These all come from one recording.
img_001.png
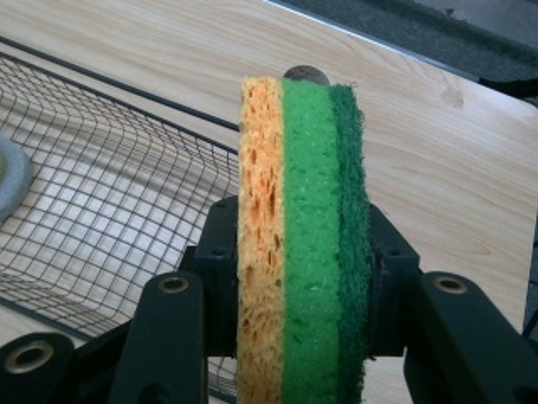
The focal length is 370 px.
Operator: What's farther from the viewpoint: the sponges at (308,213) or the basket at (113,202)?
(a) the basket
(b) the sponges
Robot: a
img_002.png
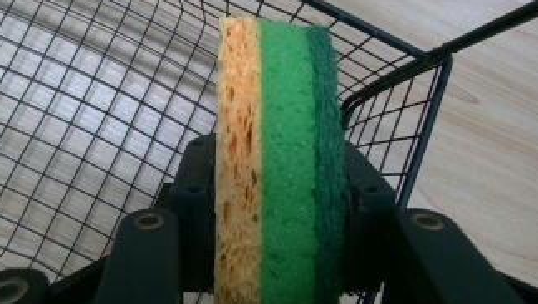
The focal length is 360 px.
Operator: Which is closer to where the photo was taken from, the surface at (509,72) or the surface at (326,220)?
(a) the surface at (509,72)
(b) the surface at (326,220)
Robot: b
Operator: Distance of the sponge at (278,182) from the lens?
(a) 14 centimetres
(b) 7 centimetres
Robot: b
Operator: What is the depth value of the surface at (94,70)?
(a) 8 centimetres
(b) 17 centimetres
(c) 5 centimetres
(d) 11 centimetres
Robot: b
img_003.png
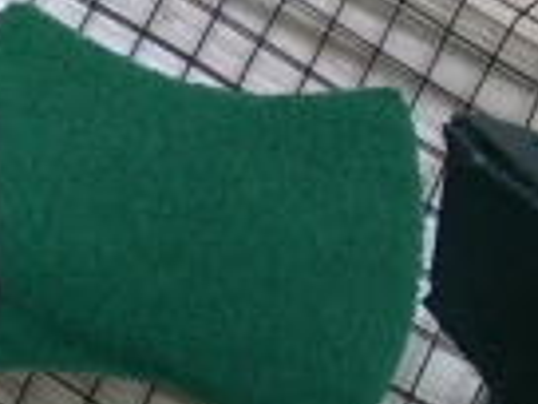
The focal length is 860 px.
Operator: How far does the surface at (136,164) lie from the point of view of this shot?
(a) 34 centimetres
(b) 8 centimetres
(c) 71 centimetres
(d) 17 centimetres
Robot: d
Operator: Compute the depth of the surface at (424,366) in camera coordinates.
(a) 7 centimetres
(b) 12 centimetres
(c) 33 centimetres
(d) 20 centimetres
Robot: d
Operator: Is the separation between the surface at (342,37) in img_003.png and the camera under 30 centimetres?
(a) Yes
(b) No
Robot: a
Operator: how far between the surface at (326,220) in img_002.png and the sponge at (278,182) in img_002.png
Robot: 1 centimetre
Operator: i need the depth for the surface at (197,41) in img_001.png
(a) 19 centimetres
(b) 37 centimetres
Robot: b
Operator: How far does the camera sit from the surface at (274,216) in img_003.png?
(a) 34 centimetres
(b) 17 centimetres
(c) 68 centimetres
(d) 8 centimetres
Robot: b
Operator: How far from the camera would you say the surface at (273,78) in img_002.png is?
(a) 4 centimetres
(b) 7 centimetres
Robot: b
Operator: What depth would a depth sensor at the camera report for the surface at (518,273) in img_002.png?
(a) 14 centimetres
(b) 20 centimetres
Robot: b
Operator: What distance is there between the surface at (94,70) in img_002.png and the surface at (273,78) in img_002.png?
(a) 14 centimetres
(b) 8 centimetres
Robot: a
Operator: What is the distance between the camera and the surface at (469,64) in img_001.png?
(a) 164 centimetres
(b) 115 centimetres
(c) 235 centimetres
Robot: b
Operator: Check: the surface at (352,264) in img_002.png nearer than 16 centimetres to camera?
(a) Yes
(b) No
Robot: a
